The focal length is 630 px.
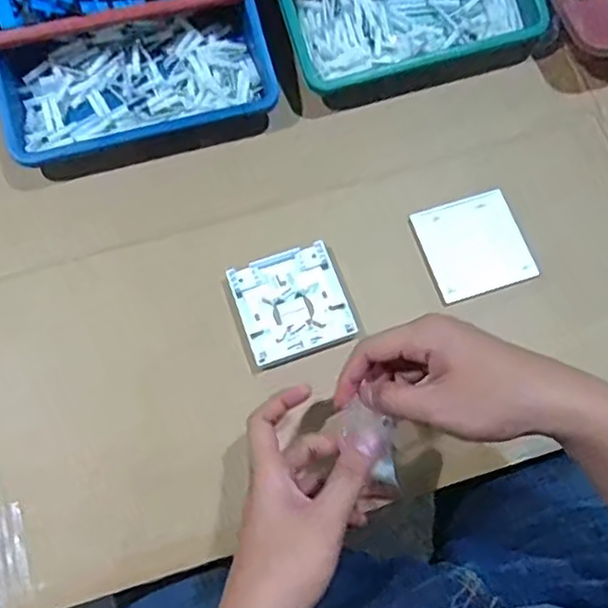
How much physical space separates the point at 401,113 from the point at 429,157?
4.7cm

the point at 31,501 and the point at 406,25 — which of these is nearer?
the point at 31,501

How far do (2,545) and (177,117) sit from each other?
1.234ft

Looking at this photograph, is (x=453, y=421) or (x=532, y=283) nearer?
(x=453, y=421)

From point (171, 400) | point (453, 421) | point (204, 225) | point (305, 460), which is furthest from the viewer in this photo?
point (204, 225)

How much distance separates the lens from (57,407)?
505 millimetres

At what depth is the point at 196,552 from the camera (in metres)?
0.477

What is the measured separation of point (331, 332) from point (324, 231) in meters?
0.118

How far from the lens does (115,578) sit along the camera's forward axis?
1.537ft

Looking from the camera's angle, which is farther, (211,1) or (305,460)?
(211,1)

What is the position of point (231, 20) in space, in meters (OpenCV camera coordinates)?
(-0.068, -0.268, 0.596)

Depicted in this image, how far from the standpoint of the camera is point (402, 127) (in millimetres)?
573

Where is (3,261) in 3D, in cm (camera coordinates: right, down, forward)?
(-25.8, -3.6, 54.1)

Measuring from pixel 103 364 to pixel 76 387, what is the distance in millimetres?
28

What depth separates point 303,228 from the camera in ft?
1.940

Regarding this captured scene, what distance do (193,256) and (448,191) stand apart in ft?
0.775

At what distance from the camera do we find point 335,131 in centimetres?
58.1

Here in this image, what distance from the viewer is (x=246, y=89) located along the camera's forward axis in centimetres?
56.7

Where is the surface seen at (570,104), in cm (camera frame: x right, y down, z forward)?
(24.8, -18.6, 58.9)

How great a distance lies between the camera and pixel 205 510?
48.3 cm

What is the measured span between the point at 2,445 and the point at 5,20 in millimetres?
353

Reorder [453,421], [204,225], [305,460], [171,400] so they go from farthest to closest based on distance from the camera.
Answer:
[204,225] → [171,400] → [305,460] → [453,421]

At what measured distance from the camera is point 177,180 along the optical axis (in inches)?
22.55
